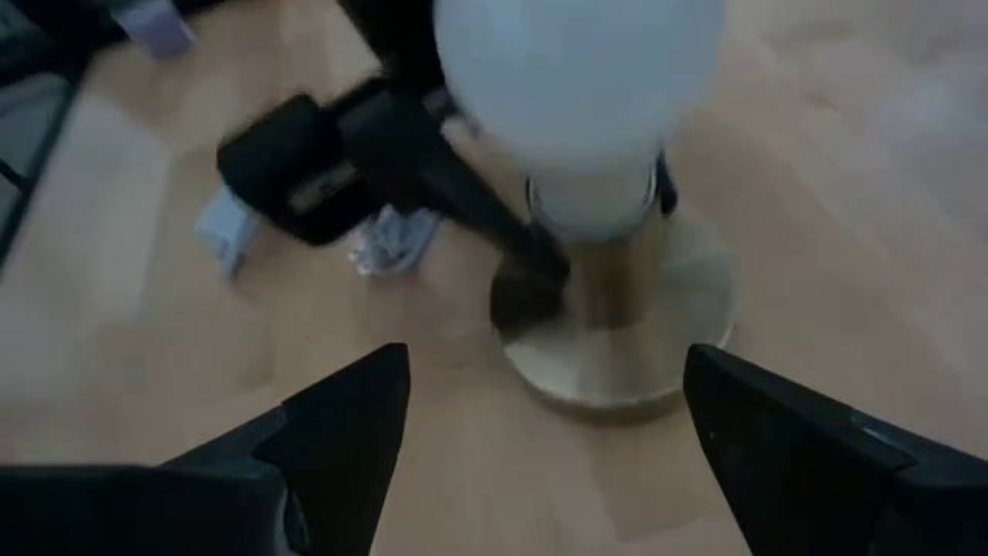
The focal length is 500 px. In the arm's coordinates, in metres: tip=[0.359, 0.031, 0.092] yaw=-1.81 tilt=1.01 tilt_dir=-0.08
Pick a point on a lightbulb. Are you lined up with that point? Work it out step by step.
Lightbulb: at (579, 93)
Spot straight below the gripper: (588, 476)
Offset right in the picture ≈ 0.015 m
Offset up in the picture ≈ 0.045 m
Picture right, in the arm's axes = (cos(yaw), sin(yaw)) = (cos(-1.81), sin(-1.81)) = (-0.237, -0.972)
Picture up, in the arm's axes = (-sin(yaw), cos(yaw)) = (0.972, -0.237)
Move = offset right × picture right + offset up × picture up = 0.015 × (-0.237, -0.972) + 0.045 × (0.972, -0.237) = (0.040, -0.025) m
New position = tip + move = (0.359, 0.031) + (0.040, -0.025) = (0.399, 0.006) m
Distance to move = √(0.040² + (-0.025)²) = 0.047 m
Lined up (within 0.02 m)? 0.047 ≥ 0.02, so no
